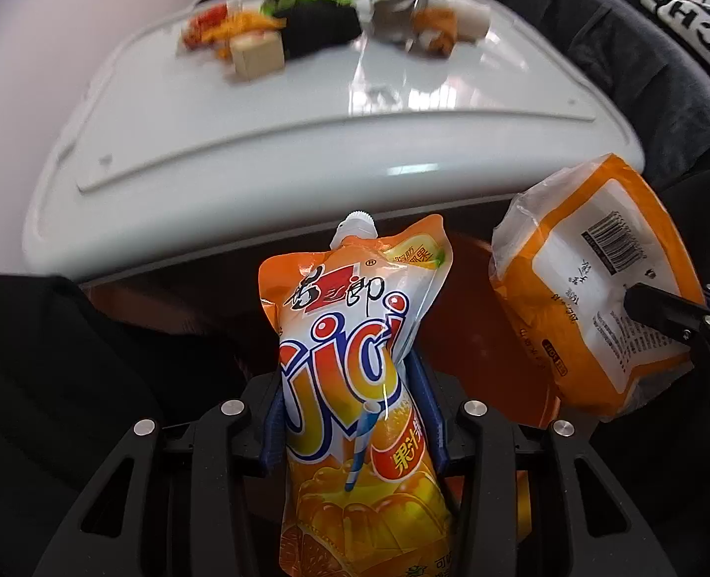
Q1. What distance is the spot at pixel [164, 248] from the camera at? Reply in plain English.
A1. Maybe 14.9 cm.

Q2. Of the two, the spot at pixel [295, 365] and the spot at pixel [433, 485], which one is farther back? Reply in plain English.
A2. Farther: the spot at pixel [295, 365]

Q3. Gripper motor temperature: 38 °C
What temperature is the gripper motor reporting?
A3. The gripper motor is reporting 38 °C.

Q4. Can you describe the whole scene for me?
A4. A black two-jawed gripper holds a colourful orange pouch with a white cap, and another orange and white package with a barcode is at the right beside a second dark gripper. Behind them is a shiny white surface with a few small colourful items at its far side. Dark fabric is visible around the edges, and there is something reddish-orange beneath the pouch.

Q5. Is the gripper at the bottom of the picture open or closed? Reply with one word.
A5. Closed

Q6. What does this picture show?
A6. A gripper is holding an orange jelly drink pouch with a white cap, in front of a white surface with small items on it.

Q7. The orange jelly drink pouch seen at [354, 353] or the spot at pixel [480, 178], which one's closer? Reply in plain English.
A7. The orange jelly drink pouch seen at [354, 353] is nearer.

